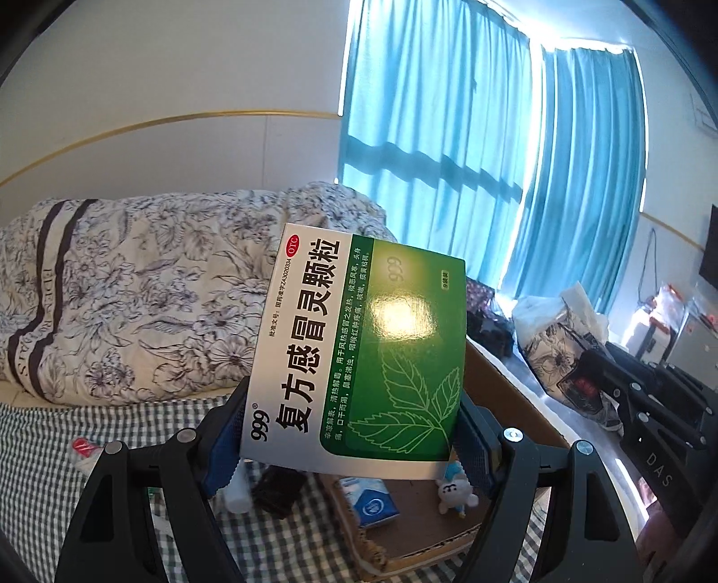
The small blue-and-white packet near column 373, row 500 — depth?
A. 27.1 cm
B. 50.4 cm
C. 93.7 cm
A

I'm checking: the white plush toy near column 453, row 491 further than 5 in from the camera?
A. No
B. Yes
B

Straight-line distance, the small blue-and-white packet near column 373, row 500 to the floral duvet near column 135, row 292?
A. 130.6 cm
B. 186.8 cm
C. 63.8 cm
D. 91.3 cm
C

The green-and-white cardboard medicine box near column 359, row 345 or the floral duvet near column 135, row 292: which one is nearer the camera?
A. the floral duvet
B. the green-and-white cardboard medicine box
B

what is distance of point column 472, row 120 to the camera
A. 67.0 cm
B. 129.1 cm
B

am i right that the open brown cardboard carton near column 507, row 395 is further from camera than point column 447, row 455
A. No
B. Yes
B

